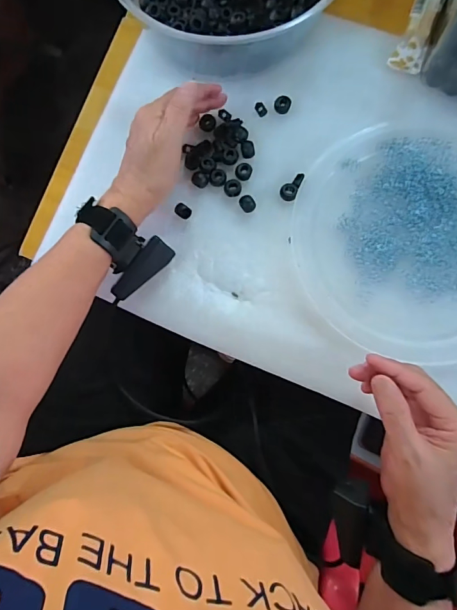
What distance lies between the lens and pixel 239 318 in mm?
426

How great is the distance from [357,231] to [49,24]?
99.6 cm

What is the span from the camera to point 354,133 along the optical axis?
0.420 metres

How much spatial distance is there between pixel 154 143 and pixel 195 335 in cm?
19.3

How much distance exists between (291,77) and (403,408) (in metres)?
0.343

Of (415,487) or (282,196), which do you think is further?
(282,196)

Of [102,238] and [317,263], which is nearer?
[102,238]

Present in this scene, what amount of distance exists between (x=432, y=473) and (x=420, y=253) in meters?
0.205

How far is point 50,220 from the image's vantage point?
0.423 meters

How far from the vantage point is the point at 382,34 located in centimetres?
42.7

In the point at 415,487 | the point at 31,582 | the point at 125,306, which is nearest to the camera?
the point at 31,582

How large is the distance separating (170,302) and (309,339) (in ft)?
0.488

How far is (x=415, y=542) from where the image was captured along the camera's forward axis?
33.9 cm

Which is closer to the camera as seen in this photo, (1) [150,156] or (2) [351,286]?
(1) [150,156]

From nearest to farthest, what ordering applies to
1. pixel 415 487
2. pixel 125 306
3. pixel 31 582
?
pixel 31 582, pixel 415 487, pixel 125 306

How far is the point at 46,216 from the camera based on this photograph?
427 millimetres

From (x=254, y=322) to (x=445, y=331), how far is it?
0.187 m

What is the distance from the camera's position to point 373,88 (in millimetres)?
422

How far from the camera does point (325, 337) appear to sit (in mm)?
418

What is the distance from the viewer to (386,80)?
42.4 cm

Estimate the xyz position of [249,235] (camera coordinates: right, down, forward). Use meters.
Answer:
(0.022, -0.075, 0.425)

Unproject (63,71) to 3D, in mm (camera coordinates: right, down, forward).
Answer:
(-425, -603, 960)

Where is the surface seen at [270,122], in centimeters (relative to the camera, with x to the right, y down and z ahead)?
(4.5, -19.8, 42.7)
